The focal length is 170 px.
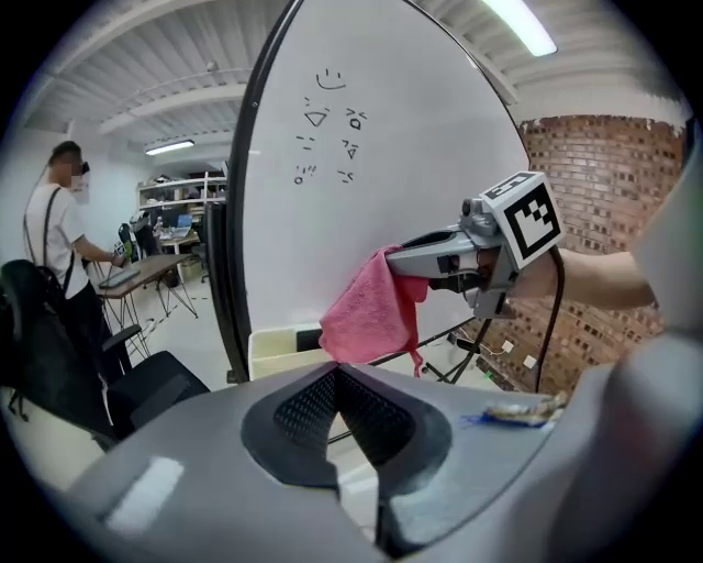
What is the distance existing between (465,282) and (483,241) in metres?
0.06

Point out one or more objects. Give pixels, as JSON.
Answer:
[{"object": "brick wall", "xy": [570, 176]}, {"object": "cloth", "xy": [369, 313]}]

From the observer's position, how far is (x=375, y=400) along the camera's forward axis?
7.2 cm

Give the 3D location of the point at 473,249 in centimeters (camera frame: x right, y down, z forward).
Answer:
(12.5, -3.4, 15.0)

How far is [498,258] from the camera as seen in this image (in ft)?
0.46

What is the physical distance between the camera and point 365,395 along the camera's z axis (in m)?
0.08

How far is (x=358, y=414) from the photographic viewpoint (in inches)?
3.24

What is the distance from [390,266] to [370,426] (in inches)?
5.97

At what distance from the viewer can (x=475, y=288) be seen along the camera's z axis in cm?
18.0

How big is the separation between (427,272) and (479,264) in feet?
0.19

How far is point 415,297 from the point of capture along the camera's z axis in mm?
195

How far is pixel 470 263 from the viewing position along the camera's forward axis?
15.7 cm

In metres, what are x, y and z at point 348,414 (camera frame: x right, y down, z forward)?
(-0.003, 0.087, 0.092)

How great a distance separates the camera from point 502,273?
0.468ft

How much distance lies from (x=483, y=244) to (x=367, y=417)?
182 millimetres
